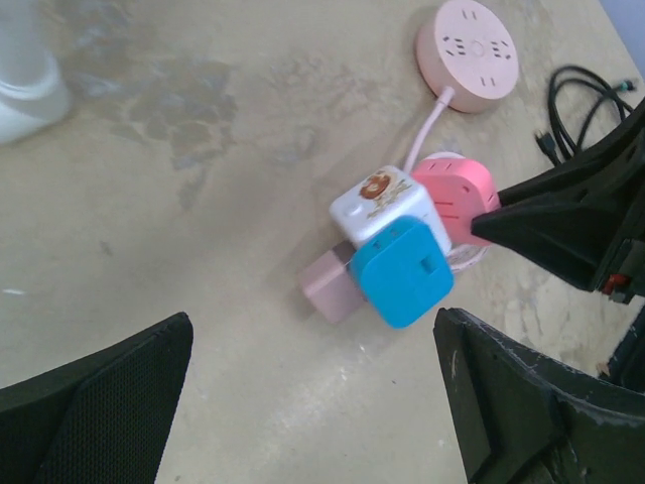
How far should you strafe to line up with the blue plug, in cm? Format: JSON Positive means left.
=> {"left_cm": -4.1}
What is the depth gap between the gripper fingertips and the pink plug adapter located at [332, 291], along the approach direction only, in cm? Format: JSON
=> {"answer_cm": 8.4}
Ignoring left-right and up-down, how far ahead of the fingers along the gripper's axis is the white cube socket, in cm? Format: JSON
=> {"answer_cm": 12.6}
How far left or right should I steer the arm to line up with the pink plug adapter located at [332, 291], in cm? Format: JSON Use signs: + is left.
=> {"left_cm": -0.1}
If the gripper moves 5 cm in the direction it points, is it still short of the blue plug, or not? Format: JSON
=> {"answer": true}
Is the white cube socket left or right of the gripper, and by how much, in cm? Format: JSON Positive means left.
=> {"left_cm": -3.7}
